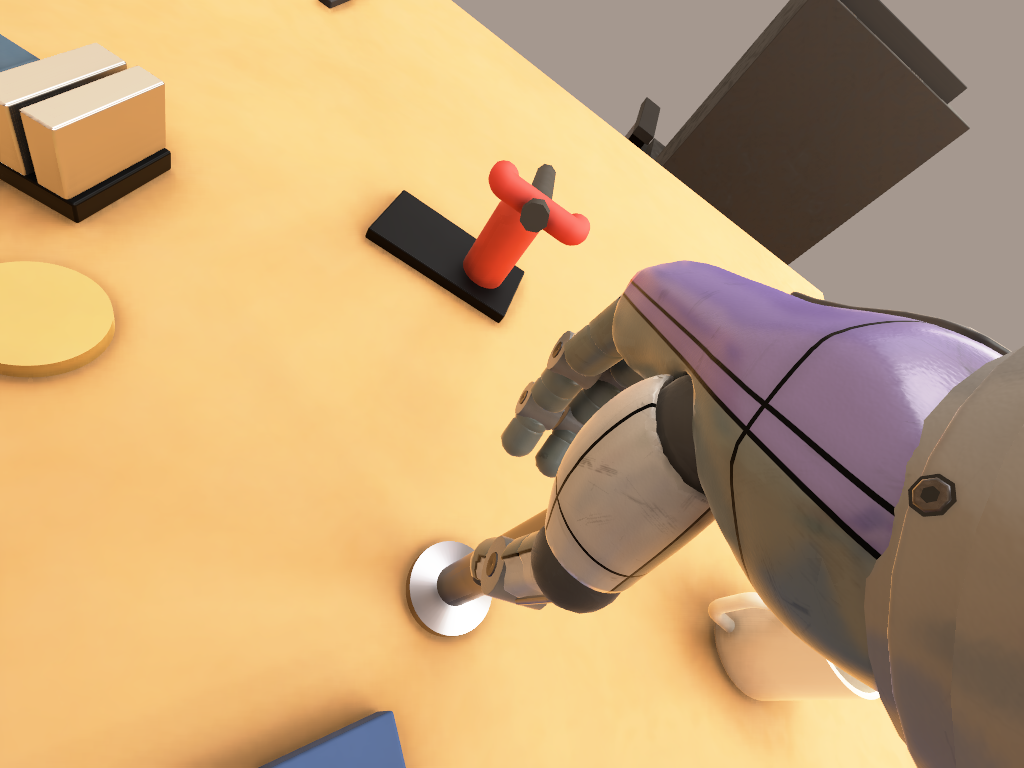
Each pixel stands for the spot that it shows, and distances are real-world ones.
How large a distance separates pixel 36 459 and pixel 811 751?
599 mm

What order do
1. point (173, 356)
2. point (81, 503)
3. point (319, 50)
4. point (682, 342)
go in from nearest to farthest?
point (682, 342), point (81, 503), point (173, 356), point (319, 50)

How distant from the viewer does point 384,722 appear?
0.265 m

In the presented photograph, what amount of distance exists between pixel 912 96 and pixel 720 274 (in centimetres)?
139.6

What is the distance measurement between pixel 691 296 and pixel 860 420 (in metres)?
0.049

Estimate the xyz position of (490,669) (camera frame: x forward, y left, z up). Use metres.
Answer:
(0.331, 0.014, -0.188)

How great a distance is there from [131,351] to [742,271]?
858mm

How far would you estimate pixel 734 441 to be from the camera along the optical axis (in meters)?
0.069

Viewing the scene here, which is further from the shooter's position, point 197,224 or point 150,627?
point 197,224

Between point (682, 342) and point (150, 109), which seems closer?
point (682, 342)

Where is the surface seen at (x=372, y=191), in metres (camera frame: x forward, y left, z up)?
(0.505, 0.140, 0.193)

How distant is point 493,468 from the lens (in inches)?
16.17

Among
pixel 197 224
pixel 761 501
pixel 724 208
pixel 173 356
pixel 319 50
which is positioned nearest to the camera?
pixel 761 501

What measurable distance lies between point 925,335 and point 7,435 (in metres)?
0.383

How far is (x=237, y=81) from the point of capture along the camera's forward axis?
19.21 inches

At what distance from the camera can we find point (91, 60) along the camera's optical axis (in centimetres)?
33.0

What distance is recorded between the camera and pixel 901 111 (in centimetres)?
110.1

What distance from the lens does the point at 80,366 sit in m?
0.300

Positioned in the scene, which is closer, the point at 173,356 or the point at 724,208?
the point at 173,356

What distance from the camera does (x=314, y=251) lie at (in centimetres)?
43.1

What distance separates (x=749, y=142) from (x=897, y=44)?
1.025 ft

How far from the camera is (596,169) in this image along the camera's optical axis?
782 mm

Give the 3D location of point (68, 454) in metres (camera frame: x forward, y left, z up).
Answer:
(0.277, 0.245, -0.039)
